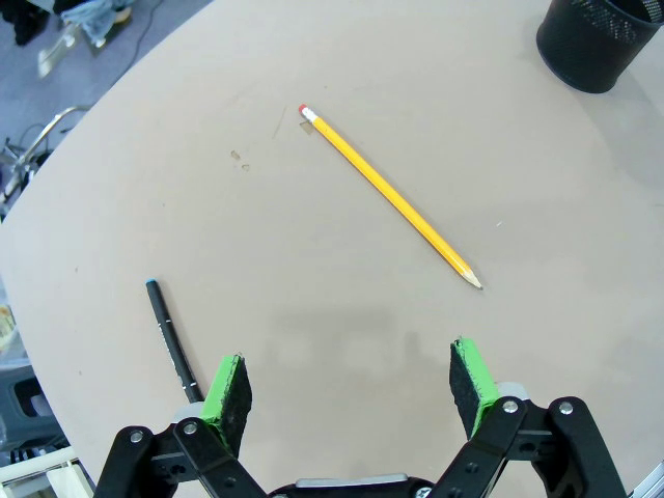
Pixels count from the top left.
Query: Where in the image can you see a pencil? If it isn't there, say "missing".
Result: (394,198)
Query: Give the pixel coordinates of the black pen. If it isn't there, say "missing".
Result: (171,343)
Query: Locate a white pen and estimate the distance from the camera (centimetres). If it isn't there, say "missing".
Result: missing
